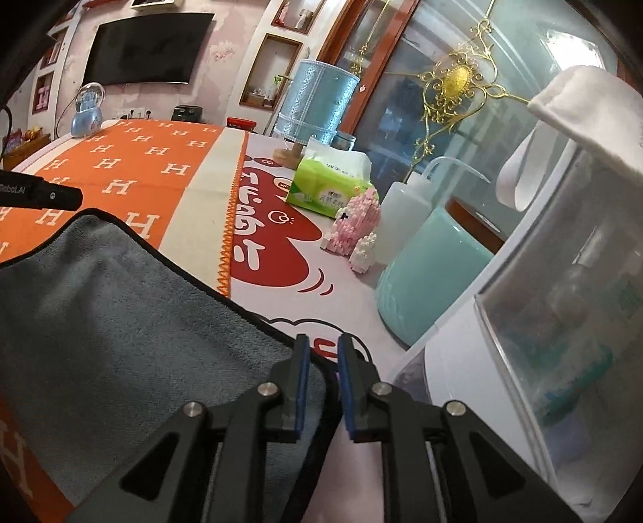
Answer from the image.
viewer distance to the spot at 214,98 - 1394 mm.
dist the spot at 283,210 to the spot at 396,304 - 215 mm.
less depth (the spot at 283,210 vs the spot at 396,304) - The spot at 396,304.
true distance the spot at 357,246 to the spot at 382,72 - 603 mm.
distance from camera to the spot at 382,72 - 501 mm.
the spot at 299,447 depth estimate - 118 mm.
